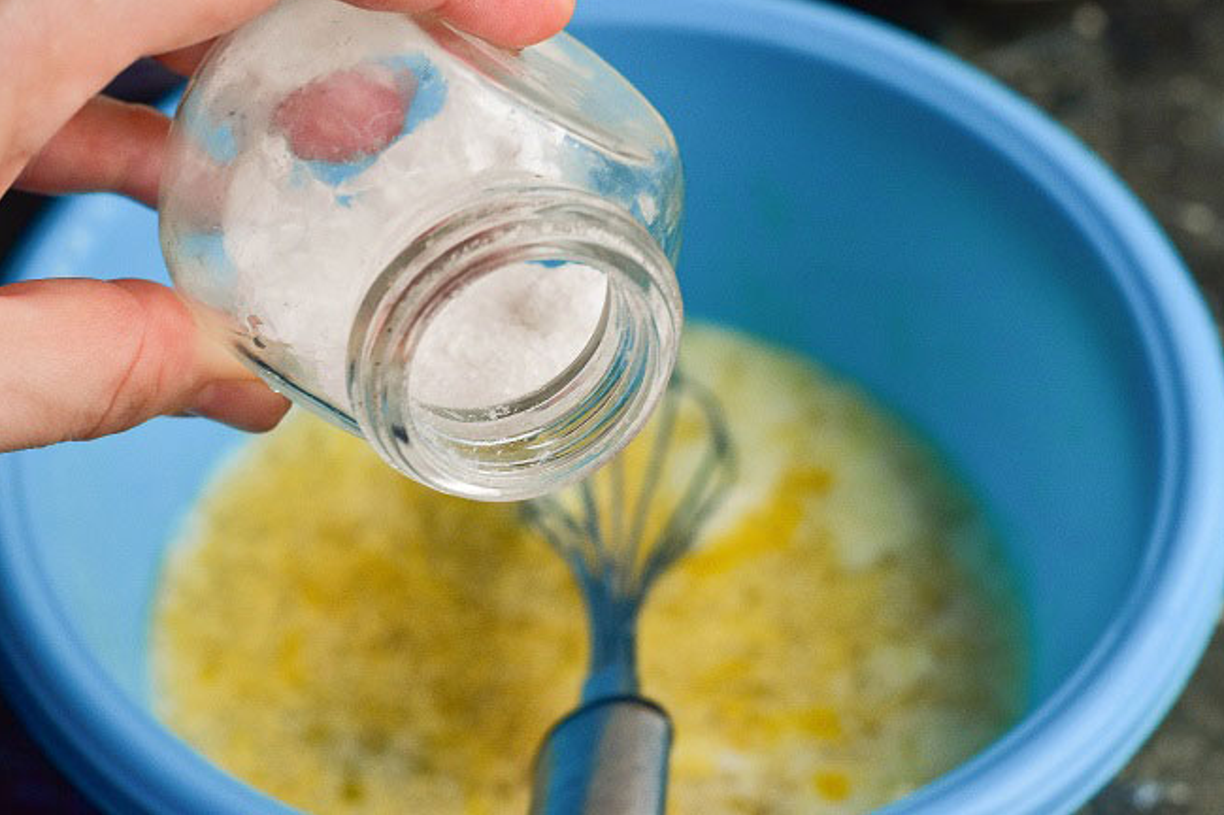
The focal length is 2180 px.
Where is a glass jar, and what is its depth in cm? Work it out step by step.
Pixel: (430, 240)
Edges: (193, 82), (664, 387)
Size in pixels = √((664 − 193)² + (387 − 82)²) = 561 px
Actual size ≈ 7.0 cm
Depth = focal length × actual size ÷ size in pixels = 2180 × 7.0 ÷ 561 = 27.2 cm
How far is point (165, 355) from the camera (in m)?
0.28
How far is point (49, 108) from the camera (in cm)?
24.8
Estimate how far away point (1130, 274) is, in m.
0.35
